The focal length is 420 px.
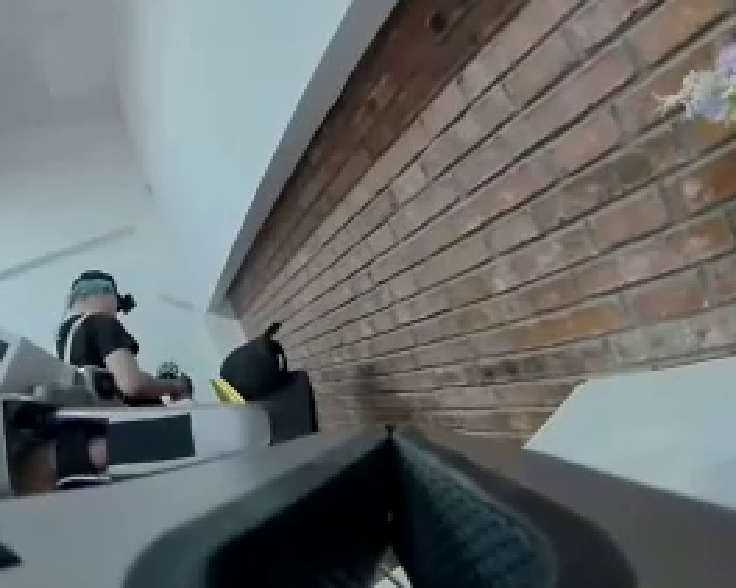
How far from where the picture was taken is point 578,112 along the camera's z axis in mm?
478

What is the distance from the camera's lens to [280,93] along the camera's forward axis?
787 millimetres

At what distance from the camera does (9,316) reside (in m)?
2.220

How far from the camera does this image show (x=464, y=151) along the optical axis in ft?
2.188

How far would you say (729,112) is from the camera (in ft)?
0.846

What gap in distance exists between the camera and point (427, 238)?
0.845 m

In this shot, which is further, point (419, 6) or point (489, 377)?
point (489, 377)

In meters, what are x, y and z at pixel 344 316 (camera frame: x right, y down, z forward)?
(-0.074, 0.071, 1.326)

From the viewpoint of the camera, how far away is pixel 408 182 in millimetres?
820

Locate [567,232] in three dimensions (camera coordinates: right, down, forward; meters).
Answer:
(0.292, -0.084, 0.575)

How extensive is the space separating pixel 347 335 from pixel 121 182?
227.4 cm

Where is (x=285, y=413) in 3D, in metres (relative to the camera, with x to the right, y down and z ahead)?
(-0.209, 0.308, 1.074)

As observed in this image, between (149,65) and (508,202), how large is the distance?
5.994 feet

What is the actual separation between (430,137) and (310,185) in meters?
0.523

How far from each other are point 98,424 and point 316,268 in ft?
3.907

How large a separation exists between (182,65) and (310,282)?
0.878 meters

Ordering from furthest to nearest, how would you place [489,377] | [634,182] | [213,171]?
[213,171] → [489,377] → [634,182]

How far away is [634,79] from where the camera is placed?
1.316 ft

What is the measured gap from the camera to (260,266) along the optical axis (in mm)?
1822

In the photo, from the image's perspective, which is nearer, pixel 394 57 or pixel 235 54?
pixel 394 57

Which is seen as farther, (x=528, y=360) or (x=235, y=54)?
(x=235, y=54)

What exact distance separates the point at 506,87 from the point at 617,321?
384mm

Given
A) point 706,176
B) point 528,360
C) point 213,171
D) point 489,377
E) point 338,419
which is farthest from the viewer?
point 338,419
